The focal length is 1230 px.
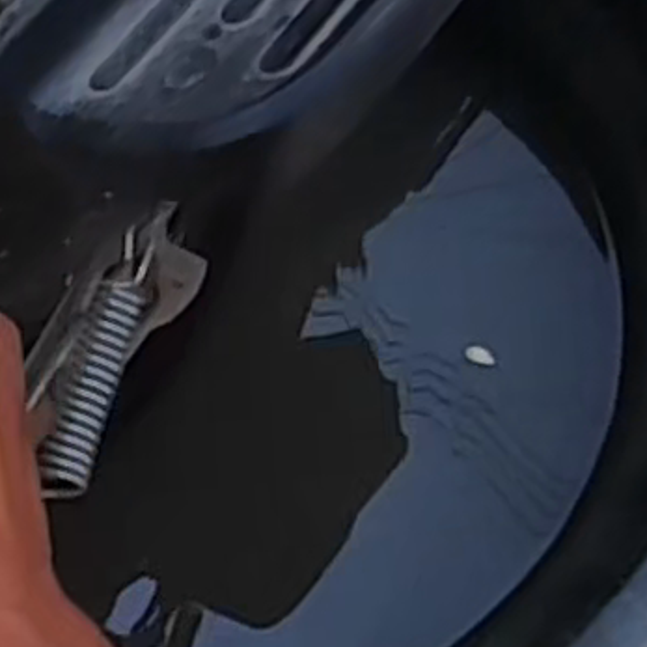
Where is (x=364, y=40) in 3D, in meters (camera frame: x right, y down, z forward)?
(0.009, -0.066, 0.282)

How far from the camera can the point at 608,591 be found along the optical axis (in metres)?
0.434

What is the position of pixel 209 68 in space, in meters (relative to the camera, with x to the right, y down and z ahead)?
(-0.027, -0.061, 0.290)

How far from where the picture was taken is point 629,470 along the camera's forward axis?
0.480 m

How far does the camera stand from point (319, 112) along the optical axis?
286 mm

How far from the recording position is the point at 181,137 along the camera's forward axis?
11.24 inches

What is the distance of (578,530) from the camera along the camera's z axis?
0.478 m

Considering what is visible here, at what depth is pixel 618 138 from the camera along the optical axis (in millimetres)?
554

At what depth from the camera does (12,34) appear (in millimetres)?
291

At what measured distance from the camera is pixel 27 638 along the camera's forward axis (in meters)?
0.254

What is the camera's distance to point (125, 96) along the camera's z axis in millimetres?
293
